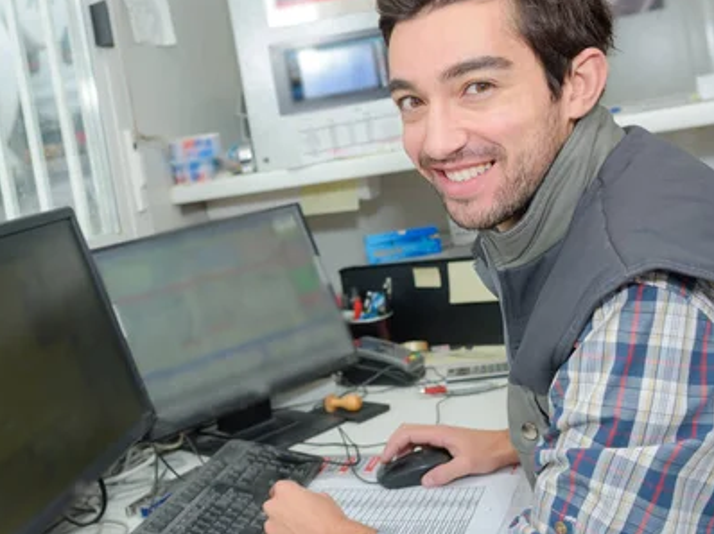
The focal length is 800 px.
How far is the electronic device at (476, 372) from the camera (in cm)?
151.4
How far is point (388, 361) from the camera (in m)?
1.566
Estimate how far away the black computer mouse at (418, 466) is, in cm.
111.5
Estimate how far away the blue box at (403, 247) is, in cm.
184.8
